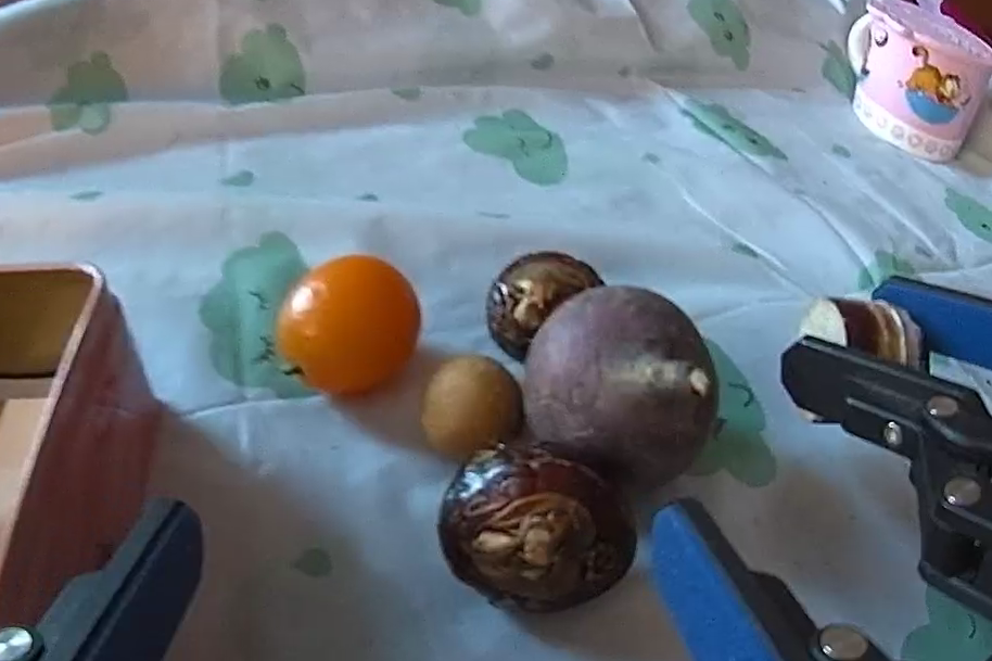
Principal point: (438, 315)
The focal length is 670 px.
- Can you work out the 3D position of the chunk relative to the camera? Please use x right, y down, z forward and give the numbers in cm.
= (10.5, 0.0, 13.6)
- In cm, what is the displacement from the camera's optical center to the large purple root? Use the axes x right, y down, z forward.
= (4.0, 1.1, 13.1)
